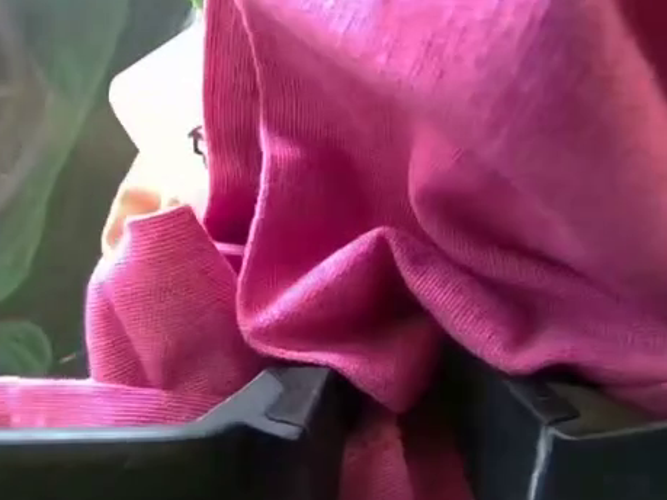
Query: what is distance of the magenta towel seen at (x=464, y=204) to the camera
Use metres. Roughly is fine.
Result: Roughly 0.08 metres.
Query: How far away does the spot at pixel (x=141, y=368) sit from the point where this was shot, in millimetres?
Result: About 88 millimetres from the camera.
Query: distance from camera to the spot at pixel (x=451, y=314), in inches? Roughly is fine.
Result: It's 3 inches away.
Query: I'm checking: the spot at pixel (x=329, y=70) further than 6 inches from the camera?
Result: no
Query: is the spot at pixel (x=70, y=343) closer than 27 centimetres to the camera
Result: yes
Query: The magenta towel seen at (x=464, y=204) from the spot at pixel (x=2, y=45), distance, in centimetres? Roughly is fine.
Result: About 19 centimetres.
